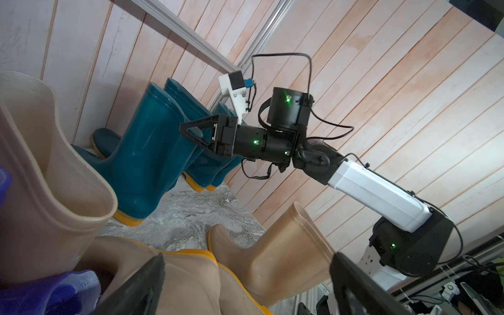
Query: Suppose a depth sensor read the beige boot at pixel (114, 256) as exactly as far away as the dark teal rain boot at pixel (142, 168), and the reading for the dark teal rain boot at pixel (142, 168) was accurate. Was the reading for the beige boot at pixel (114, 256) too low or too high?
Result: too high
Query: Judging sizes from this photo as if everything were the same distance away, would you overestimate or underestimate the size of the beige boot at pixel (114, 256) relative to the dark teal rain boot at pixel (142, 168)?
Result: overestimate
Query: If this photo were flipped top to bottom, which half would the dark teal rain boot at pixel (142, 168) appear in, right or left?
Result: left
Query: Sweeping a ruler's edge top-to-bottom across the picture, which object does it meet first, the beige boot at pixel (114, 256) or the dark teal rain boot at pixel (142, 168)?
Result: the dark teal rain boot
